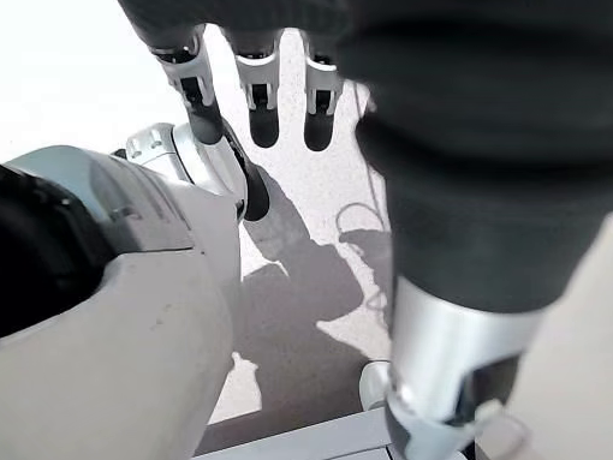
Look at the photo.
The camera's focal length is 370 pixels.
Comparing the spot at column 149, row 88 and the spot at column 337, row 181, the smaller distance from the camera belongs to the spot at column 149, row 88.
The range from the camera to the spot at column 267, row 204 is 69.5 cm.
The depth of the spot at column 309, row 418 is 76.8 cm.
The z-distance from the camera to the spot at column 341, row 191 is 72.8 cm.
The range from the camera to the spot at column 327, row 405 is 76.9 cm.
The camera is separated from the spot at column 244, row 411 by 75.6 cm.
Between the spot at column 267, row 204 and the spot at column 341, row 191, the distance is 14.9 cm.
